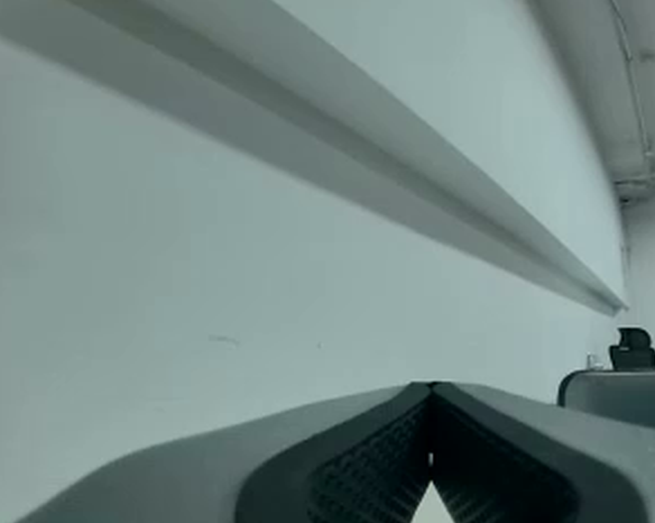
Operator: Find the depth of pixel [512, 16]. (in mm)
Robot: Roughly 1067 millimetres.
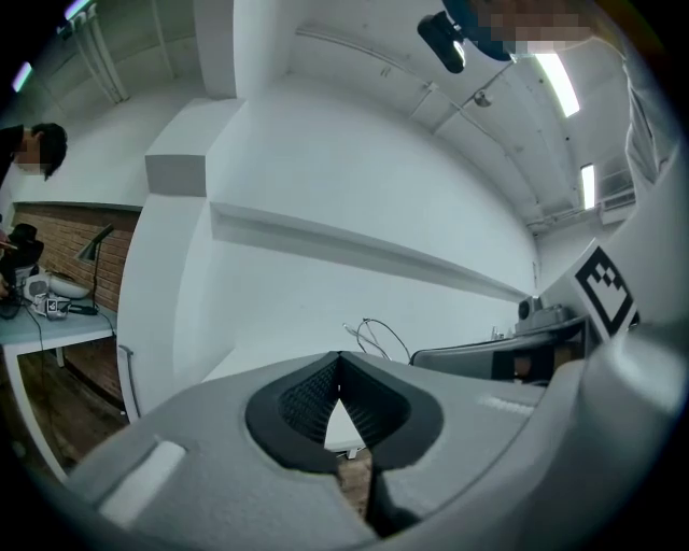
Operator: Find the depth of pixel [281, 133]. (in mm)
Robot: Roughly 807 millimetres.
